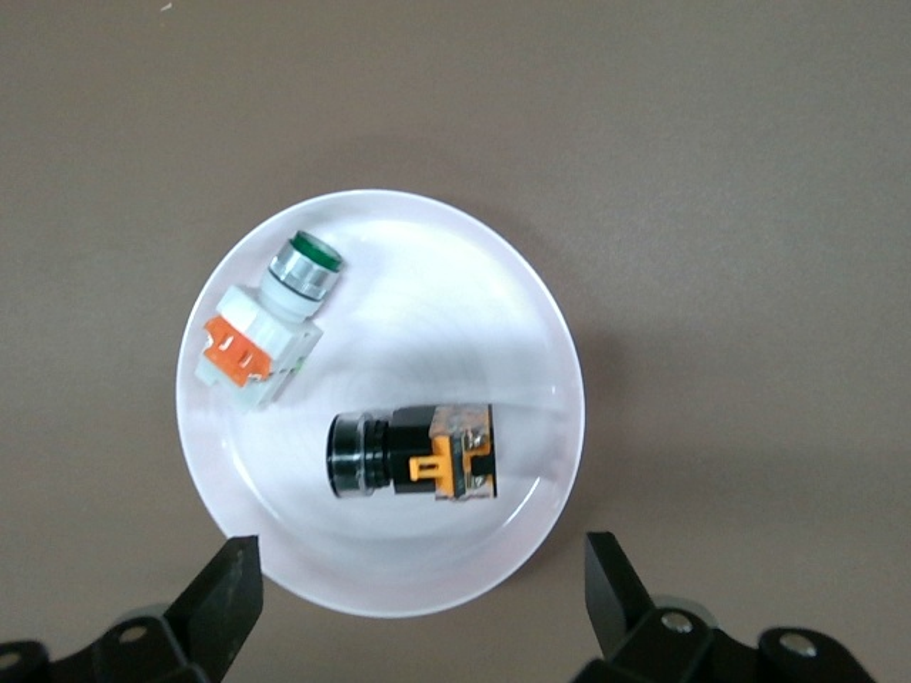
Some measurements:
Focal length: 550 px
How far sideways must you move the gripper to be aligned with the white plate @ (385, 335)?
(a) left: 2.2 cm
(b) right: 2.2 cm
(a)
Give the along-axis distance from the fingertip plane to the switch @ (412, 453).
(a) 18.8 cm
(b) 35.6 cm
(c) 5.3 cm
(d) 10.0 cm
(c)
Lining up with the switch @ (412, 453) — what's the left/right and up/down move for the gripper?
left: 0.7 cm, up: 1.1 cm
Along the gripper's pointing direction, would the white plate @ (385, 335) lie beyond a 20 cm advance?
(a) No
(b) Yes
(a)
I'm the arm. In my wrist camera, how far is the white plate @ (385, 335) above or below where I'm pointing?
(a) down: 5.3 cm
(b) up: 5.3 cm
(b)
